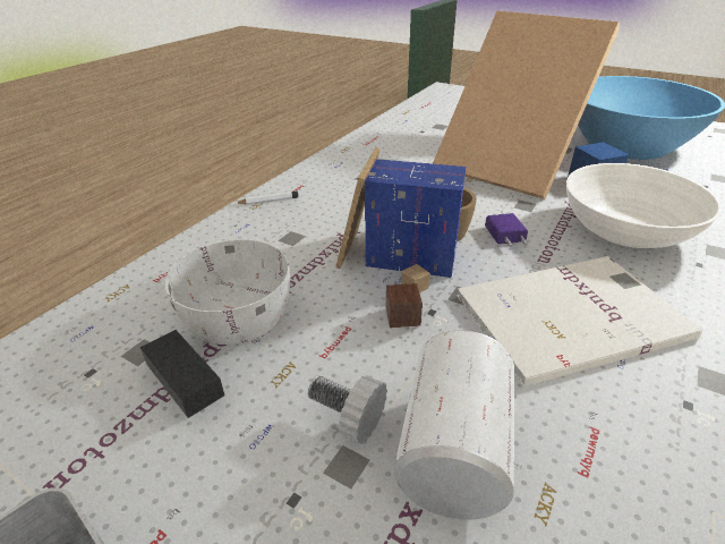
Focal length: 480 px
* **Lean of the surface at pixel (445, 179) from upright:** 90 deg
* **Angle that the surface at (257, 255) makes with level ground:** 84 deg
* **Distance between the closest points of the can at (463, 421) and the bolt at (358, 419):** 0.8 inches
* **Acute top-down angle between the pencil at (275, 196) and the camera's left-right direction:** 16 deg
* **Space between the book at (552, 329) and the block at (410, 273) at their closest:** 1.2 inches
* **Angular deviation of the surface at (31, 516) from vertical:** 0 deg
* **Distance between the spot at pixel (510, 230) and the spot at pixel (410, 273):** 6.1 inches
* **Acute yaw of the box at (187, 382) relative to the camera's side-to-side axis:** 47 deg
